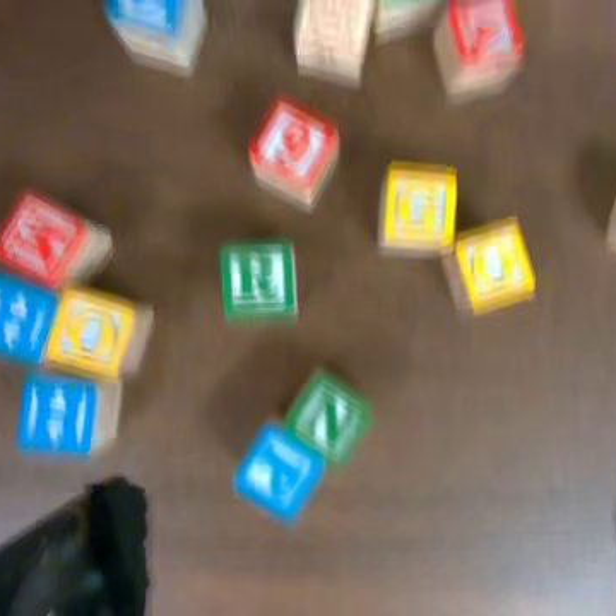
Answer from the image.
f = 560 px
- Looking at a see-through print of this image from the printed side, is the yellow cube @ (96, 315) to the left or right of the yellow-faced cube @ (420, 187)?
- Left
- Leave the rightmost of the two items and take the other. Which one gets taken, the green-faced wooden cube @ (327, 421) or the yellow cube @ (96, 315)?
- The yellow cube
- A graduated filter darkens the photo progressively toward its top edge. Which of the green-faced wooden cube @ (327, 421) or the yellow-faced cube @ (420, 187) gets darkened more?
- The yellow-faced cube
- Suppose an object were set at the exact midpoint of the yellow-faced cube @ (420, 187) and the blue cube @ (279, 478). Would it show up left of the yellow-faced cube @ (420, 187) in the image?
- Yes
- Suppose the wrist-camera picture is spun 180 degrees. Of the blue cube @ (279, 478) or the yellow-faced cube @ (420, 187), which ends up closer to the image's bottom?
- The yellow-faced cube
